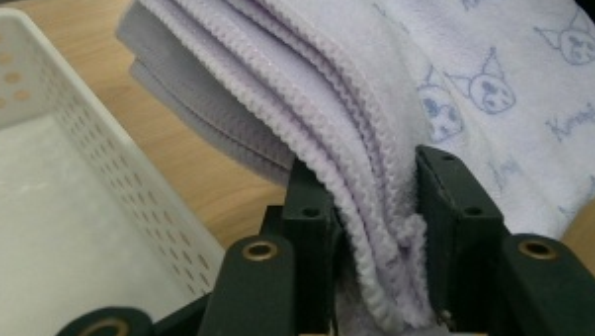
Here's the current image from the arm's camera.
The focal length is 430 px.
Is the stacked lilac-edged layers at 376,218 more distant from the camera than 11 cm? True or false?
False
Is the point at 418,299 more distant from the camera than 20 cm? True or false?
False
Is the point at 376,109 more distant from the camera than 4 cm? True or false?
True
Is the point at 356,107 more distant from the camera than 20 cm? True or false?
False
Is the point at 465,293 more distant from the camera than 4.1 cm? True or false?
True
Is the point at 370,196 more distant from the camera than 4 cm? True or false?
True
